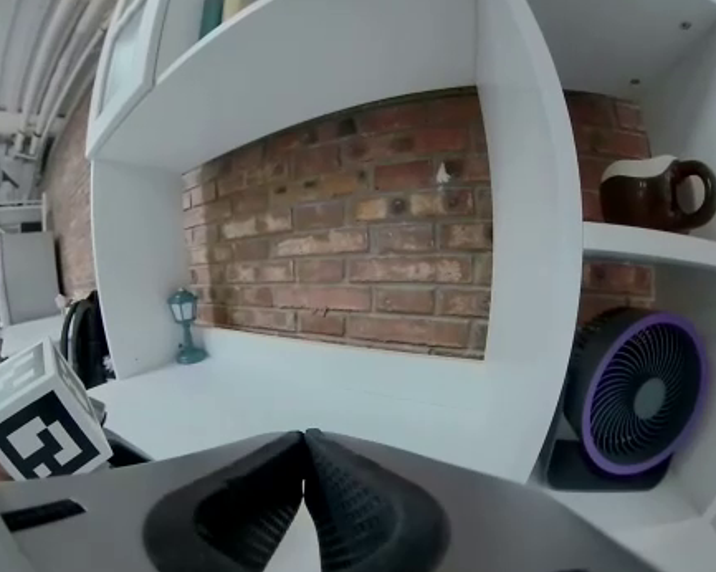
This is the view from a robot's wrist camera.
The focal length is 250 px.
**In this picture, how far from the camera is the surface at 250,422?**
34.7 centimeters

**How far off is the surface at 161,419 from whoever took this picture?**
31.1 centimeters

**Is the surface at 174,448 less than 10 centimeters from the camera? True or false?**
false

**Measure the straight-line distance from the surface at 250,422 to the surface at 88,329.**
83.3 centimeters

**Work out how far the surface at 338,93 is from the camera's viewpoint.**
36.7 centimeters

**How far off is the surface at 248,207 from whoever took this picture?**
59.7 centimeters

